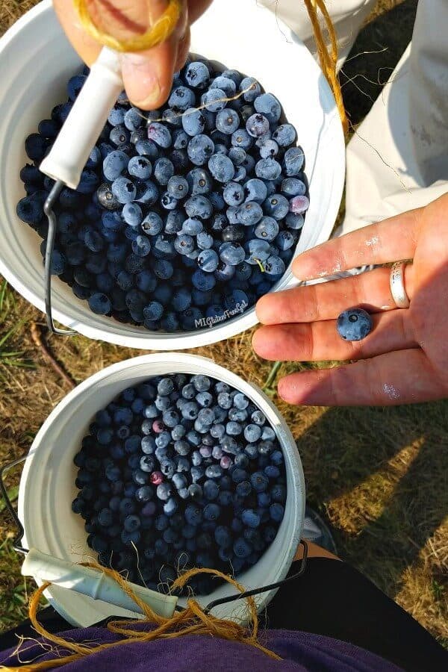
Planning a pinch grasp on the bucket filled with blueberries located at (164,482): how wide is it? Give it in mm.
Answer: approx. 213 mm
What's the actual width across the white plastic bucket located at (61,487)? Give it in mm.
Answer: approx. 198 mm
